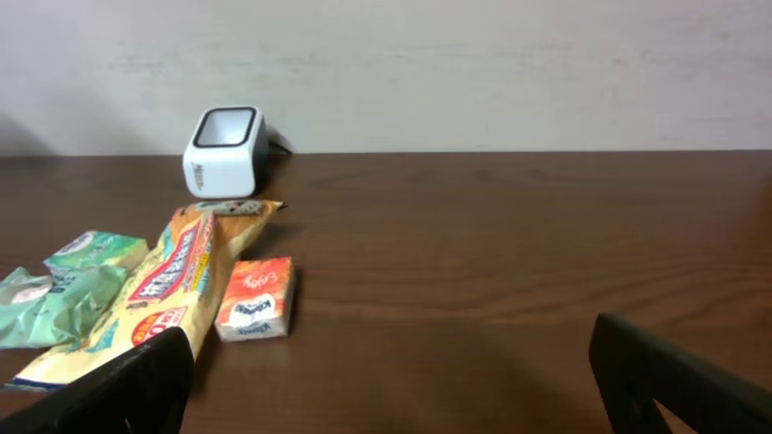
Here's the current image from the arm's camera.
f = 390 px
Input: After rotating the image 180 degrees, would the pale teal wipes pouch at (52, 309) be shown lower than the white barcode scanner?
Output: no
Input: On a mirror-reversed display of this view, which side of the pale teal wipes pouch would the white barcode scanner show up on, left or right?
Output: left
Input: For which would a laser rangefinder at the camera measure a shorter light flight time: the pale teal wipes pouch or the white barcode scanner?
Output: the pale teal wipes pouch
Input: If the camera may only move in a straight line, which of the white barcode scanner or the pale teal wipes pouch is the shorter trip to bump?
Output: the pale teal wipes pouch
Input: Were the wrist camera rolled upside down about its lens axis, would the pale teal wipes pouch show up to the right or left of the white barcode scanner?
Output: right
